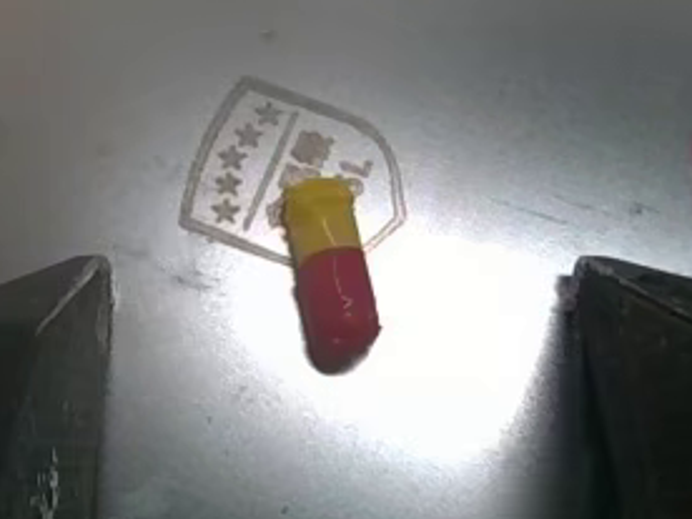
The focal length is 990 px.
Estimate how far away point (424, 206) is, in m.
0.11
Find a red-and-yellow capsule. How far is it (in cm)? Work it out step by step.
Position in the image: (322, 231)
Opposite edges: (311, 179), (350, 365)
Size in the image = √((350 - 311)² + (365 - 179)²) = 190 px
True size ≈ 2.1 cm
Distance = focal length · true size / size in the image = 990 · 2.1 / 190 = 10.9 cm
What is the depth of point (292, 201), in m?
0.11
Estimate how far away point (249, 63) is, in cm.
11.9
